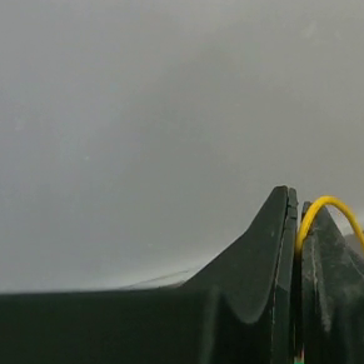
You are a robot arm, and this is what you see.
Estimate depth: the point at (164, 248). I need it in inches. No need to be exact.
33 in.
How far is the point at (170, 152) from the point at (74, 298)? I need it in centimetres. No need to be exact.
69 cm.
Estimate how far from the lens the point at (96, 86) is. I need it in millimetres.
636 mm.
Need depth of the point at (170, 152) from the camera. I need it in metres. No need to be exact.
0.73 m.
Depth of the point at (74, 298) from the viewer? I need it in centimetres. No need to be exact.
4 cm.
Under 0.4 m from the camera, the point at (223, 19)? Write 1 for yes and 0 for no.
0
